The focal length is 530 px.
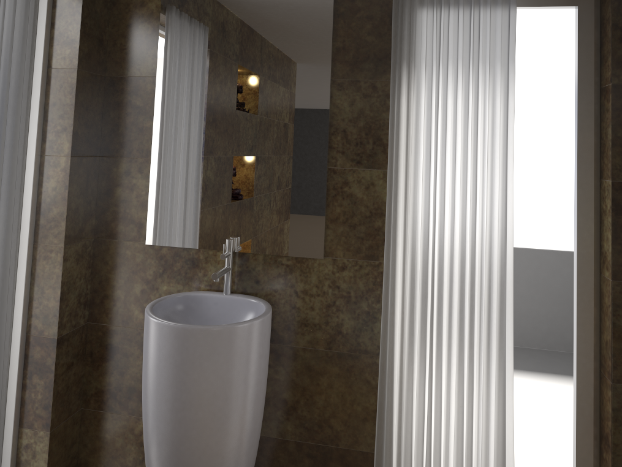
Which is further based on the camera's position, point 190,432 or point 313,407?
point 313,407

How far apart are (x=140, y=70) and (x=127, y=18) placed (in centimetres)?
24

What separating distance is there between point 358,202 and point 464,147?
18.2 inches

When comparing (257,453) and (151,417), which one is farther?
(257,453)

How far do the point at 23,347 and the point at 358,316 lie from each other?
1334 millimetres

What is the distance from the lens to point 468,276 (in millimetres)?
2088

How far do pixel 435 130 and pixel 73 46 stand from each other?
1.50 metres

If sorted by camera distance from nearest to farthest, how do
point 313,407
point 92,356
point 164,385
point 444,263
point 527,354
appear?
point 164,385
point 444,263
point 313,407
point 92,356
point 527,354

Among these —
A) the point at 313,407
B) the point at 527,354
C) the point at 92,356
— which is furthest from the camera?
the point at 527,354

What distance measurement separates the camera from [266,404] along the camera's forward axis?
232 cm

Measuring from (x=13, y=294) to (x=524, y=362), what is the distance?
3.56 meters

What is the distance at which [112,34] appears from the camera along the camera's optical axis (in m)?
2.23

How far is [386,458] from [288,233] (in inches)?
35.0

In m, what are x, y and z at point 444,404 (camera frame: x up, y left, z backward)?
(-0.61, -0.49, -2.15)

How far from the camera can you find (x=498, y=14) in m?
1.91

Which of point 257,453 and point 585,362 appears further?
point 257,453

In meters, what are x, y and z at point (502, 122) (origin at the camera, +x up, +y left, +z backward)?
(0.41, -0.72, -1.95)

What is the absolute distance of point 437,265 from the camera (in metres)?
2.09

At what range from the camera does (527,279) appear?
14.9 ft

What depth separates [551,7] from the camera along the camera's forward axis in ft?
6.49

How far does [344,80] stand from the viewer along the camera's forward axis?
2.07 metres

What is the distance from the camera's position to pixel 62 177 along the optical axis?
2140mm

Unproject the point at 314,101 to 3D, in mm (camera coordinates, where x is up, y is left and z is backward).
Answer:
(528, -15, -2096)
